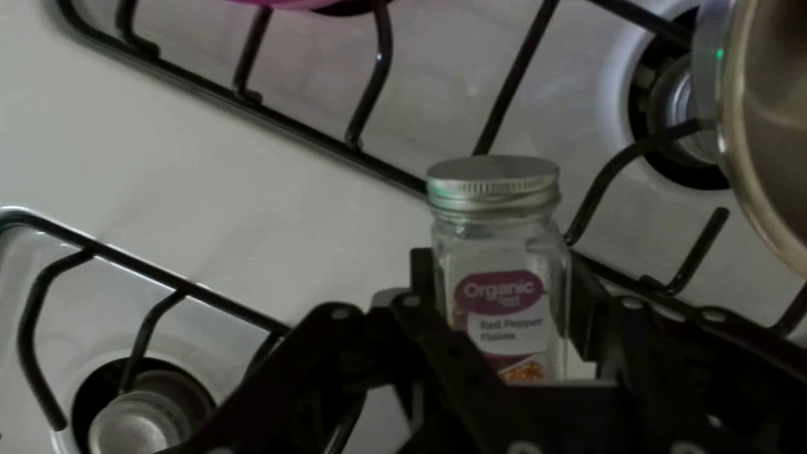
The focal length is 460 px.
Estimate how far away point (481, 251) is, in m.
0.14
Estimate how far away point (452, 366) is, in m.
0.09
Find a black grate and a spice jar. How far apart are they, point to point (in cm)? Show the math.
Black grate: at (154, 316), depth ≈ 24.1 cm
Spice jar: at (495, 253), depth ≈ 13.4 cm
Gap across the image ≈ 16.2 cm
Depth gap = 24.1 - 13.4 = 10.7 cm
Straight-line distance = √(gap across the image² + depth gap²) = √(16.2² + 10.7²) = 19.4 cm
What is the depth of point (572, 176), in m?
0.26
